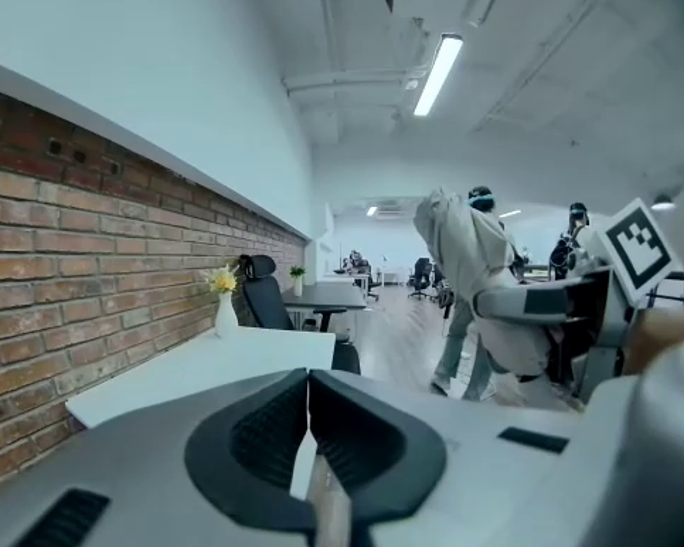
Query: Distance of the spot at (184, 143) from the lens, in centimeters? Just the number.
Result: 51.6
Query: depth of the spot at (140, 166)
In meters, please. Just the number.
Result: 0.462
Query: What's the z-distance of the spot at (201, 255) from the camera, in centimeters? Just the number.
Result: 84.2
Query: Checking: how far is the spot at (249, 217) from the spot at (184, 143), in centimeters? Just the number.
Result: 85.1
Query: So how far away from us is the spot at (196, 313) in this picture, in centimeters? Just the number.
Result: 79.9
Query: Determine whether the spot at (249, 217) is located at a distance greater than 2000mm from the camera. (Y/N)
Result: N.
